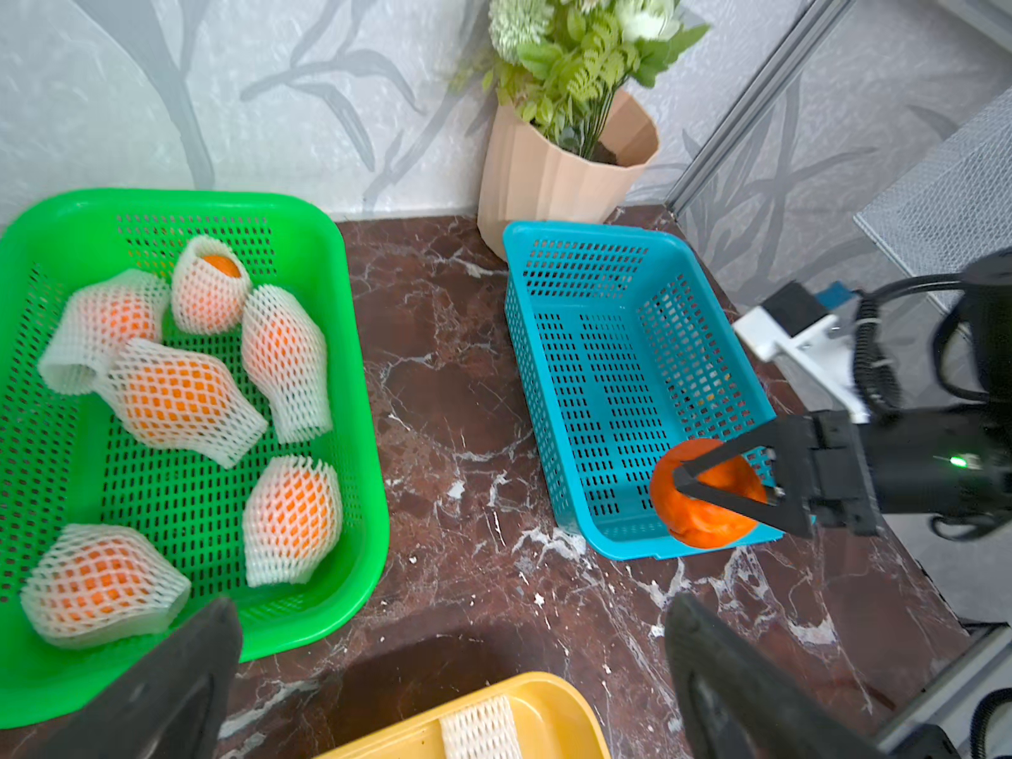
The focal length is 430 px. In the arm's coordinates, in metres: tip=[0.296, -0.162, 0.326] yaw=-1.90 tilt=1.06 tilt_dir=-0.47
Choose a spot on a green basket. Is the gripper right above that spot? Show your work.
Green basket: pixel (139, 204)
Where the gripper would land: (355, 656)
Error right in the image ~ -0.237 m
Error up in the image ~ 0.324 m
Image right, in the arm's axes = (cos(yaw), sin(yaw)) = (cos(-1.90), sin(-1.90)) = (-0.323, -0.946)
Image up, in the arm's axes = (-sin(yaw), cos(yaw)) = (0.946, -0.323)
Move = error right * image right + error up * image up = -0.237 * (-0.323, -0.946) + 0.324 * (0.946, -0.323) = (0.383, 0.120) m
Target = tip + move = (0.296, -0.162) + (0.383, 0.120) = (0.679, -0.042) m
Length of the move = sqrt(0.383**2 + 0.120**2) = 0.401 m
Lined up (within 0.02 m)? 0.401 >= 0.02, so no
